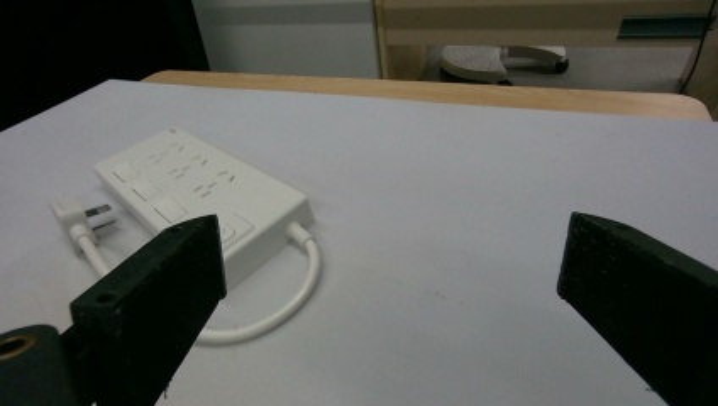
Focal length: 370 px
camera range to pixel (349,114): 39.9 cm
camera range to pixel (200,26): 163.4 cm
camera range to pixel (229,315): 22.0 cm
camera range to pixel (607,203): 24.9 cm
